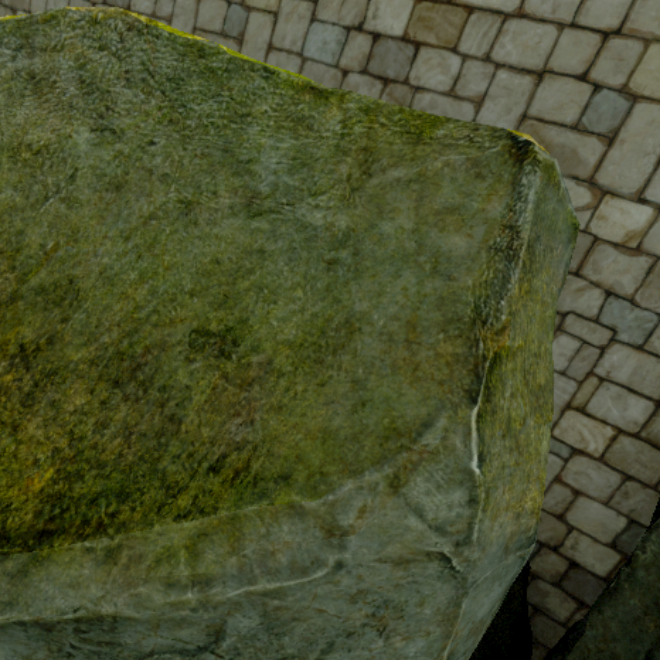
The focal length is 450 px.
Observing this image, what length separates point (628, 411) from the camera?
165 inches

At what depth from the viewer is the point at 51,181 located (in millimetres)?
2219

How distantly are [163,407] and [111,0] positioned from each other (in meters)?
6.47

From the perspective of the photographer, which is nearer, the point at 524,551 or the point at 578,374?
the point at 524,551

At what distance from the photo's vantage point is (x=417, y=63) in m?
4.47

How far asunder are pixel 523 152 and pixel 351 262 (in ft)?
2.40

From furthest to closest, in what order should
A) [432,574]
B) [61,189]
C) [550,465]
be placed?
1. [550,465]
2. [61,189]
3. [432,574]

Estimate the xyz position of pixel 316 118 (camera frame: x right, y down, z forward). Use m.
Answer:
(-0.07, -0.96, 2.12)

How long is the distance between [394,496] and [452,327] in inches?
25.1

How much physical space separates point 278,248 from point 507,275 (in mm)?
939

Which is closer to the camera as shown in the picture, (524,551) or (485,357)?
(485,357)

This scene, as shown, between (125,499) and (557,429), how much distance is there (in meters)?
4.06

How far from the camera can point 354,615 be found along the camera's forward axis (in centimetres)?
174

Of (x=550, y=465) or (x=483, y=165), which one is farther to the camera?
(x=550, y=465)

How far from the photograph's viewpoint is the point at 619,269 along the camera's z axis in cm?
405

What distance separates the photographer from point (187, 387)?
187 centimetres

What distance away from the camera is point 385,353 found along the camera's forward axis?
68.3 inches

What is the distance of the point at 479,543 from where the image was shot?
1689mm

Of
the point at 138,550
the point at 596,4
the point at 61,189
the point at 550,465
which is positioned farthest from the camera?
the point at 550,465

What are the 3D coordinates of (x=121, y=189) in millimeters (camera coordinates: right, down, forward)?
(-1038, -693, 2202)

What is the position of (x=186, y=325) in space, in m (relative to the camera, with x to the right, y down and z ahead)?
(-0.64, -0.02, 1.98)

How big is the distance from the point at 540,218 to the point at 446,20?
11.4 feet

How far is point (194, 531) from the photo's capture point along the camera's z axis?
5.31ft
